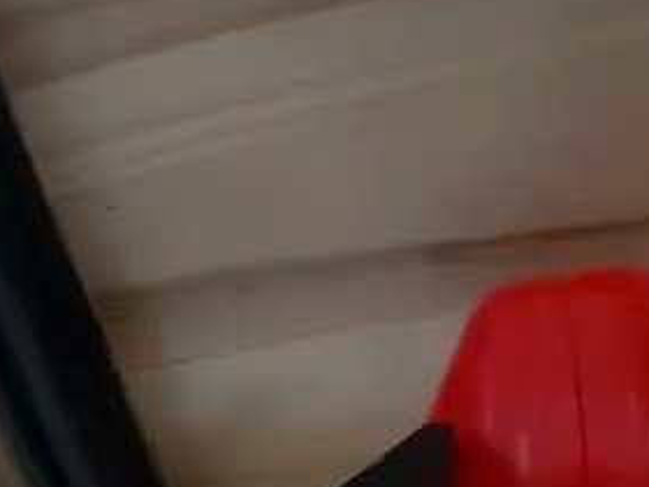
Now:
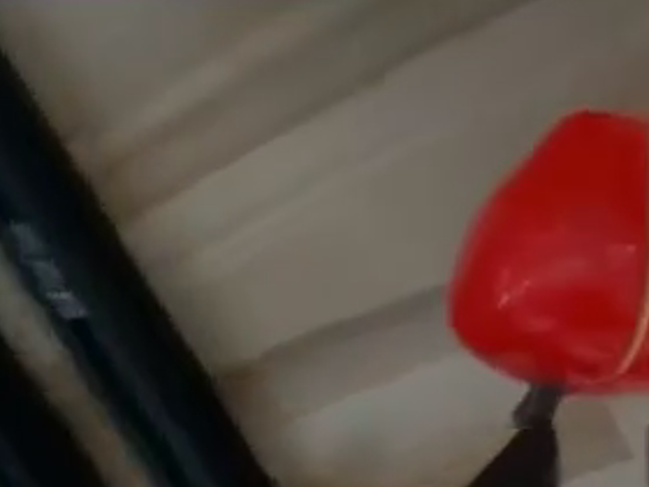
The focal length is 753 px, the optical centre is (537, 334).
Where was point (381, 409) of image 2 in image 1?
[284, 373]
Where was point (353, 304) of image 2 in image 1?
[277, 249]
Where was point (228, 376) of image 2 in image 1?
[109, 297]
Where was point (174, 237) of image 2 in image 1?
[77, 123]
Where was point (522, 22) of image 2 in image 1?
out of view
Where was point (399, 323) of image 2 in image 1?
[326, 281]
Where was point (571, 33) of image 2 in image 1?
out of view
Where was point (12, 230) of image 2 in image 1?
out of view
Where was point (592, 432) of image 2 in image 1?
hidden
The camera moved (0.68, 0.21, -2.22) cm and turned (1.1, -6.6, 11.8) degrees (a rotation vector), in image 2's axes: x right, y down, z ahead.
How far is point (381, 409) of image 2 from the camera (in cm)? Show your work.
Match in image 1: (284, 373)
Lens distortion: small
With the camera's turn undone = (284, 373) rotated by (-1.1, 6.6, -11.8) degrees = (391, 427)
Disparity in y = 427 - 409 = 18 px
Pixels from centre = 427 - 334 = 93 px
Depth = (focal length * move down - pixels from centre * move ahead) / disparity = (753 * 0.21 - 93 * (-2.22)) / 18 = (158.13 - (-206.46)) / 18 = 364.59 / 18 = 20.3 cm
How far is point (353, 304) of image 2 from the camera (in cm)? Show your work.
Match in image 1: (277, 249)
Lens distortion: small
With the camera's turn undone = (277, 249) rotated by (-1.1, 6.6, -11.8) degrees = (361, 310)
Disparity in x = 361 - 353 = 8 px, too small to triangulate
Depth ≈ 19.8 cm
